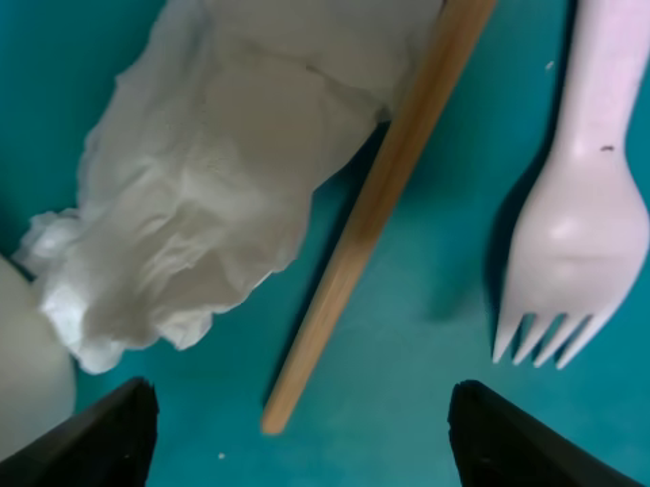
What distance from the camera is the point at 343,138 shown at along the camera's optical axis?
0.272 ft

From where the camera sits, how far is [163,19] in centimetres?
7.7

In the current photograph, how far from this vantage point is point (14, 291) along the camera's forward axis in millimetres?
106

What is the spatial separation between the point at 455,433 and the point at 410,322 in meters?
0.028

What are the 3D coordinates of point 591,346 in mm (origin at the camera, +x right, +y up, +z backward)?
(66, -26, -112)

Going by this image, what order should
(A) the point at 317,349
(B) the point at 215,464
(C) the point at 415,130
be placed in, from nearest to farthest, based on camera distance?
1. (C) the point at 415,130
2. (A) the point at 317,349
3. (B) the point at 215,464

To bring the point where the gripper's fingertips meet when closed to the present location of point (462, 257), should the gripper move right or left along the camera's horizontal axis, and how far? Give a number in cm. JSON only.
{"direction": "right", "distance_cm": 3.7}

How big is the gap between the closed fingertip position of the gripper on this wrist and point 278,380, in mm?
31

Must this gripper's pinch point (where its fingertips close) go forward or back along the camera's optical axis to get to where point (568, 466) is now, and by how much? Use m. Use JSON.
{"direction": "back", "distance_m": 0.035}

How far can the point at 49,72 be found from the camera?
0.093m

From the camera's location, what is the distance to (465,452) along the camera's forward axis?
0.291ft

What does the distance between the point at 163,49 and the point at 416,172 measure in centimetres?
5.6

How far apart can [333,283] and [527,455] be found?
52 millimetres

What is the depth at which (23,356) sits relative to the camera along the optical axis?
0.331 ft

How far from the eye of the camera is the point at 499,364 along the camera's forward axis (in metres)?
0.117

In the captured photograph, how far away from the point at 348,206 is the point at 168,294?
0.044 m

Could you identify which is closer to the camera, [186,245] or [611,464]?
[186,245]

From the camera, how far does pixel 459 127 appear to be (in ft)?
0.297

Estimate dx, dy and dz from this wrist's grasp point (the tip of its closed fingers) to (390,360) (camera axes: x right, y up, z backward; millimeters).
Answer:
(23, 3, -25)

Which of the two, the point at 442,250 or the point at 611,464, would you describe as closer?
the point at 442,250

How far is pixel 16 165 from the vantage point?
4.08 inches

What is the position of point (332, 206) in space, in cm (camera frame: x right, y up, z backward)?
(0.2, 0.8, -10.0)

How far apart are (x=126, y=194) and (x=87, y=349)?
4.2cm

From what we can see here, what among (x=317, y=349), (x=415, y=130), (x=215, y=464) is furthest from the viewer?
(x=215, y=464)

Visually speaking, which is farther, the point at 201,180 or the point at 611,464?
the point at 611,464

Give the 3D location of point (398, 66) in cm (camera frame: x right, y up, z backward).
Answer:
(1.3, 3.2, -8.0)
